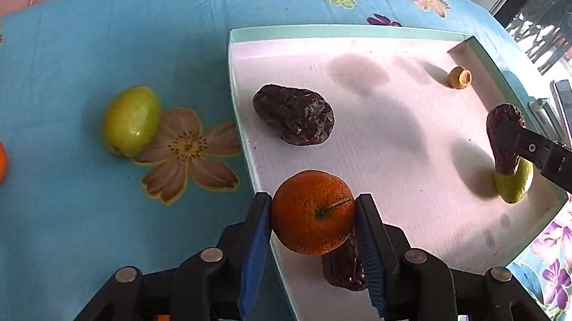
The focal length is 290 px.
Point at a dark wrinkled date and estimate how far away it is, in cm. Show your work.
Location: (300, 116)
Opposite edges: (255, 110), (333, 122)
Size in the image = sqrt((333 - 255)**2 + (122 - 110)**2) = 79 px
Real size ~ 5.3 cm
Depth = focal length * real size / size in the image = 290 * 5.3 / 79 = 19.5 cm
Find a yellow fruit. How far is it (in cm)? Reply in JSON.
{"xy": [513, 186], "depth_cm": 20.1}
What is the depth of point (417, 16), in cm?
34.8
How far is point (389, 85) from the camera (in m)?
0.26
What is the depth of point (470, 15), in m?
0.41
